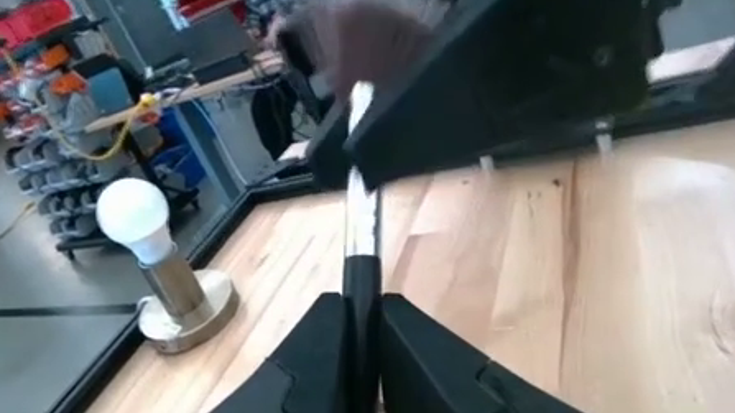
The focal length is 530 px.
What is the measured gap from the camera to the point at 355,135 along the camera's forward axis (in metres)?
0.118

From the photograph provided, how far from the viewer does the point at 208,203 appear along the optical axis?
3.235 metres

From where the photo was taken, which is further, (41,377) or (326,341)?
(41,377)

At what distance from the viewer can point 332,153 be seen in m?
0.122

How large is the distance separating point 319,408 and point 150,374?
454 millimetres

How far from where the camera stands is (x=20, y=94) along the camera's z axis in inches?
102.83

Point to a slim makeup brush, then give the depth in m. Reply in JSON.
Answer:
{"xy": [355, 209], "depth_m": 0.113}

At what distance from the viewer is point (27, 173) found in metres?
3.097

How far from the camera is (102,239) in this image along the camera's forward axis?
3174 millimetres

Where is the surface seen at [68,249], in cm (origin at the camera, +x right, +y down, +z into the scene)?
(-196.7, 28.0, 331.0)

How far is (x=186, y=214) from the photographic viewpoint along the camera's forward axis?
3245 millimetres

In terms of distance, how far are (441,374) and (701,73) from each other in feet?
1.759

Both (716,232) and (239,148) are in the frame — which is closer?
(716,232)

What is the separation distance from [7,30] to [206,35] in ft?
3.329

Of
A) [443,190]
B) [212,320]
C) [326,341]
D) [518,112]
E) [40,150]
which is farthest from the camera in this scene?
[40,150]

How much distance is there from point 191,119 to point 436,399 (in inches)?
115.61

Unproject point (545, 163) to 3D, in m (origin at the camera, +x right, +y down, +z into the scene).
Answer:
(0.166, -0.040, 0.524)

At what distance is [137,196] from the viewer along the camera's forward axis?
431mm
